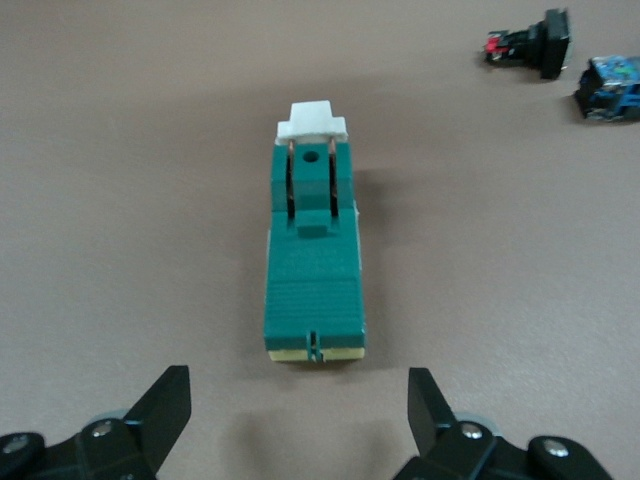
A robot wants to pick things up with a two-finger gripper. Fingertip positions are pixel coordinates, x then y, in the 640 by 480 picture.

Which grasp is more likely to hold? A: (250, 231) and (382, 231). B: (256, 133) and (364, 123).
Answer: A

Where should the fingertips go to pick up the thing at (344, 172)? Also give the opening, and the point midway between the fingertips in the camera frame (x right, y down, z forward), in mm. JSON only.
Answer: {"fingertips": [[253, 234], [376, 228]], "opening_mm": 65, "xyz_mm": [-4, -7, 205]}

